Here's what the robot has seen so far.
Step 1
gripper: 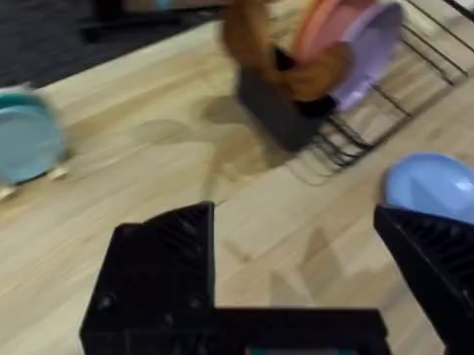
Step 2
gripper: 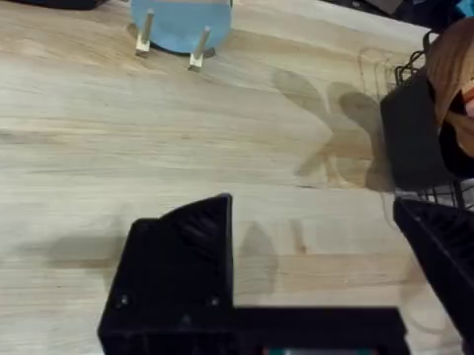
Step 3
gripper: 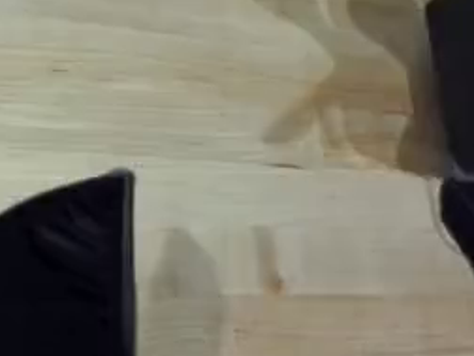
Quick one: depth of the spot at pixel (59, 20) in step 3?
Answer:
about 449 mm
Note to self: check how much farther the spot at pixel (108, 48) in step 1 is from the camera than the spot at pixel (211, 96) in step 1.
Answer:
about 1179 mm
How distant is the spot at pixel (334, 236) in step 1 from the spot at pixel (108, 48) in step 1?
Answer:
about 1657 mm
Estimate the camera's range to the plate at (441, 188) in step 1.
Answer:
about 587 mm
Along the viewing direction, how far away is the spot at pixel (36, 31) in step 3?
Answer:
about 440 mm
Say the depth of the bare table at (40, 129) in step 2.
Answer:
about 395 mm
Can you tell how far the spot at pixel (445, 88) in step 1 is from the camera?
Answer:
about 707 mm
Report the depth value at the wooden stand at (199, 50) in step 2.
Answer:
about 455 mm
